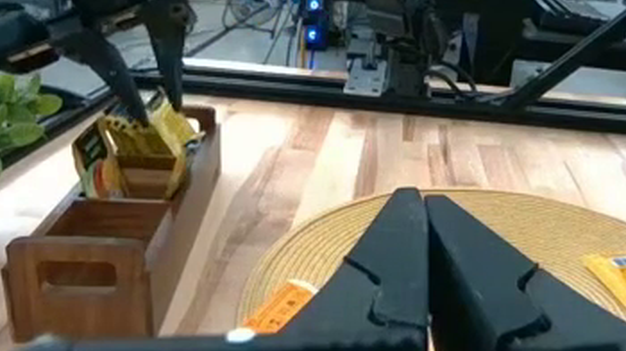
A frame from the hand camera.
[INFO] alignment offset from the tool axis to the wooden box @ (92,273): Left 170 mm, down 136 mm.
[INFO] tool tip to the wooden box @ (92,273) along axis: 175 mm.
